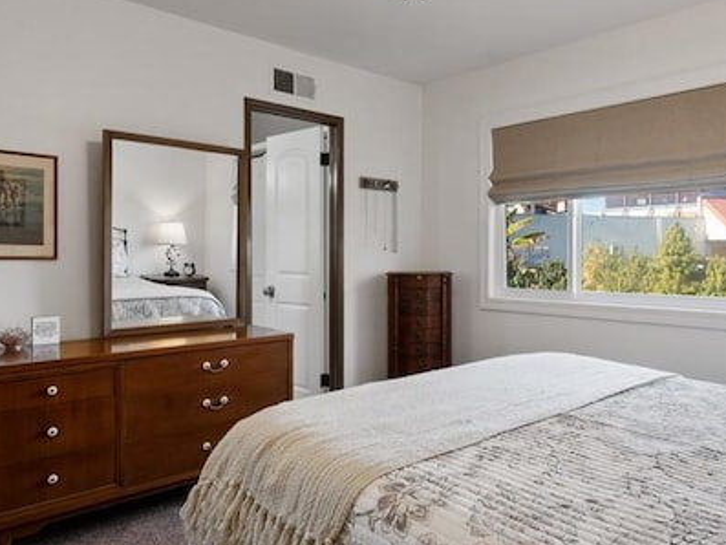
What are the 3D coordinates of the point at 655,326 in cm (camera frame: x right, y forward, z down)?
(161, 292, 30)

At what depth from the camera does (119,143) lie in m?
2.95

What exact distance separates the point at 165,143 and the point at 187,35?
2.11ft

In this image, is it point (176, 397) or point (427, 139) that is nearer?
point (176, 397)

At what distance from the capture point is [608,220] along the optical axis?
3.30 meters

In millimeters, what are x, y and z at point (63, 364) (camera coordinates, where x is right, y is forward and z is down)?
(-1171, 2406, 364)

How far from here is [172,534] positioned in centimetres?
255

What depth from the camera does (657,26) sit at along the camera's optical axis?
2.87 meters

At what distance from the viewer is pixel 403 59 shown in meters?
3.69

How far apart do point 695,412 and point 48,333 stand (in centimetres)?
262

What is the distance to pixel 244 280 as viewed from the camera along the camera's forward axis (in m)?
3.37

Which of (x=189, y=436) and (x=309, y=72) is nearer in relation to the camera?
(x=189, y=436)

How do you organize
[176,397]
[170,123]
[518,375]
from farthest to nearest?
[170,123]
[176,397]
[518,375]

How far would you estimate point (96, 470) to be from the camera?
2.51 metres

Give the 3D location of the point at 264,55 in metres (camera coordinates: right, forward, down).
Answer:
(-0.58, 3.49, -1.31)

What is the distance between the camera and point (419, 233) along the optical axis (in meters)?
4.30

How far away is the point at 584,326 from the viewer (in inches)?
128

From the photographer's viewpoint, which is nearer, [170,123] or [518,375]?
[518,375]

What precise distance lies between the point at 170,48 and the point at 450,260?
220 centimetres

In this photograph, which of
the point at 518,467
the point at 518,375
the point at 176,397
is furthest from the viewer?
the point at 176,397

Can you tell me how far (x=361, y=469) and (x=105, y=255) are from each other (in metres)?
2.17

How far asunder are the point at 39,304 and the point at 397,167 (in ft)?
7.85

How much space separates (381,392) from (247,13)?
89.2 inches
